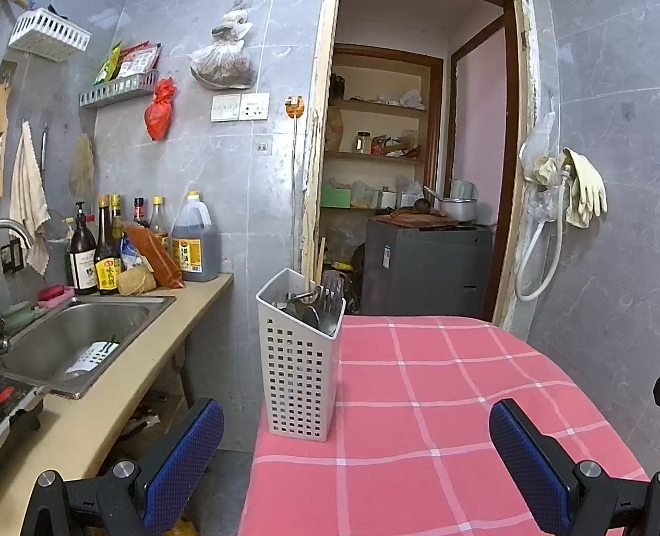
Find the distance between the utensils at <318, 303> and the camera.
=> 14.6 inches
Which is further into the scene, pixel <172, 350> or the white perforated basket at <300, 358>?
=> Pixel <172, 350>
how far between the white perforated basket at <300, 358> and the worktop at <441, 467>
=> 7.4 inches
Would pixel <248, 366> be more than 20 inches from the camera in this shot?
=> Yes
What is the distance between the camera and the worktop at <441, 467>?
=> 10.6 inches
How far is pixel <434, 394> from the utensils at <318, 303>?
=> 8.6 inches
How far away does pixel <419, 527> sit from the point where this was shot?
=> 7.7 inches
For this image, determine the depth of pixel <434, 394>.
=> 16.4 inches
